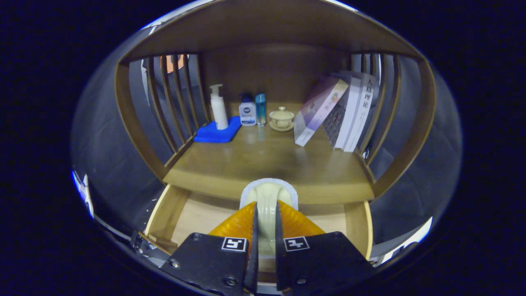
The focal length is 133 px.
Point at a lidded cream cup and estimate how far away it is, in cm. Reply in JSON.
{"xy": [281, 118], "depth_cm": 39.7}
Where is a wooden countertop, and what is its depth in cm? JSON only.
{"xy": [263, 164], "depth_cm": 31.7}
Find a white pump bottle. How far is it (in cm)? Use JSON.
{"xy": [218, 108], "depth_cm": 39.6}
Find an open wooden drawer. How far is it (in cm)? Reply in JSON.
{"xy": [197, 214], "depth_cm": 30.5}
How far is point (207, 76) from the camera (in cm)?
37.2
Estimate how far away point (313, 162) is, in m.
0.314
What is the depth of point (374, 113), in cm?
22.4
